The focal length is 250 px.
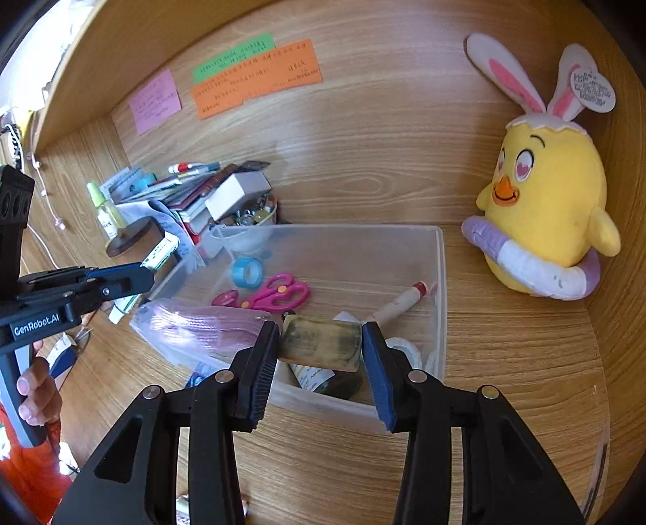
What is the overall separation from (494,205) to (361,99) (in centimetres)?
19.3

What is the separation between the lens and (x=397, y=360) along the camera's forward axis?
87mm

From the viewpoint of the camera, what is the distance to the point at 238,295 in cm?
27.4

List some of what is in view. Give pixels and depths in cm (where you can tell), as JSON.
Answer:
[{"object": "worn beige eraser block", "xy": [321, 343], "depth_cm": 11.4}, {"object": "pink pouch", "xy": [202, 327], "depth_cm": 14.5}, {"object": "glue stick", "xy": [403, 301], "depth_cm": 21.6}, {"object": "dark bottle", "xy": [323, 382], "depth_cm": 15.2}, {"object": "yellow chick plush", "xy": [545, 210]}]

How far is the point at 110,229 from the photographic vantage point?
0.986 ft

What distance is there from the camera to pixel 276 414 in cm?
18.0

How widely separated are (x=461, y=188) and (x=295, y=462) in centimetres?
35.1

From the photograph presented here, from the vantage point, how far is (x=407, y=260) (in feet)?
0.752

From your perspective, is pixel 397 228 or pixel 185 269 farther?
pixel 185 269

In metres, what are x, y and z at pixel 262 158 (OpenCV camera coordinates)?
(-0.084, -0.164, 0.343)

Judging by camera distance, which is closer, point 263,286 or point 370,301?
point 370,301

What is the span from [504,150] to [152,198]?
416mm

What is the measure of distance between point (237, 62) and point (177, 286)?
30.3 centimetres

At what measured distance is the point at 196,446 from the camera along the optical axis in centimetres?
4.6

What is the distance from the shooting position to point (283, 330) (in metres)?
0.119

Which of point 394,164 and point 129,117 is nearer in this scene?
point 394,164

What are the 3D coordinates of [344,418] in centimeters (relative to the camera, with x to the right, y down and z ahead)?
(1.9, 10.8, 15.4)

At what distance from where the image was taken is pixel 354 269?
26.2 cm
